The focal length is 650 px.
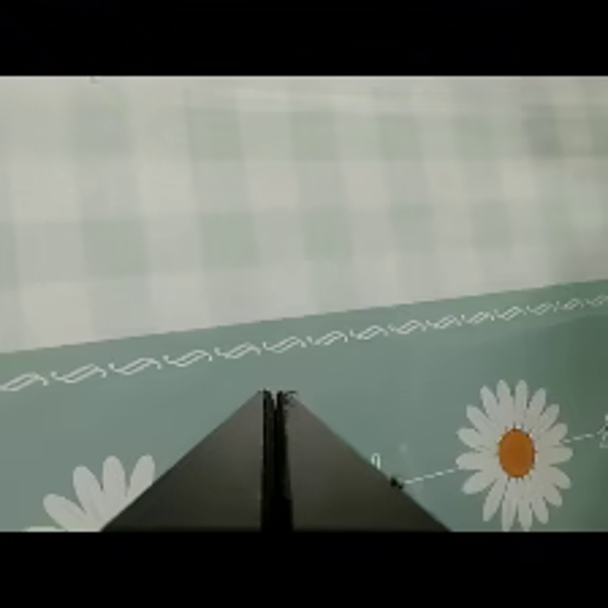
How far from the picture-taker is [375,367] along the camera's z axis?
1.576 ft

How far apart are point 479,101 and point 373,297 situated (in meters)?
0.21

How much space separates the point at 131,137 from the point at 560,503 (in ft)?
1.44

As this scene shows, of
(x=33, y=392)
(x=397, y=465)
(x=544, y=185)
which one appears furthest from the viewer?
(x=544, y=185)

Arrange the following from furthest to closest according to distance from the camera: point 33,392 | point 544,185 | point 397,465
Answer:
point 544,185 > point 397,465 > point 33,392

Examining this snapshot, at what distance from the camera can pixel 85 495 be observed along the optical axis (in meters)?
0.39

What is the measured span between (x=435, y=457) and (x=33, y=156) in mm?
350

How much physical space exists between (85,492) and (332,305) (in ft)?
0.68

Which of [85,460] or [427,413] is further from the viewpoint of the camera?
[427,413]

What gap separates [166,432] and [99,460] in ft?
0.14

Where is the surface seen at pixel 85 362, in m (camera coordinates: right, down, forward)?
(-0.121, 0.029, 0.397)

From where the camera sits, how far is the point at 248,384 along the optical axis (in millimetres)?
438

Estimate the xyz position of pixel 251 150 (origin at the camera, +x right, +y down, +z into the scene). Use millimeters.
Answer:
(-23, -117, 464)

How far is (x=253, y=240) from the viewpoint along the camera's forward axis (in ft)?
1.49

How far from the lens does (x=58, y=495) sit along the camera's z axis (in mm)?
380

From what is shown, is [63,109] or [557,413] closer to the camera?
[63,109]

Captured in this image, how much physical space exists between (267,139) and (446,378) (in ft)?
0.74

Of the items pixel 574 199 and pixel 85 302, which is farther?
pixel 574 199

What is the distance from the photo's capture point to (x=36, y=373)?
0.39m

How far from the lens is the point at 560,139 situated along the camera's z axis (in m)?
0.59

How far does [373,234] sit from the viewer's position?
19.51 inches

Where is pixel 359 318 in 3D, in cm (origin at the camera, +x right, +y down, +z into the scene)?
(5.6, 0.3, 48.0)

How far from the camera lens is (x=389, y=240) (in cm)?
50.1
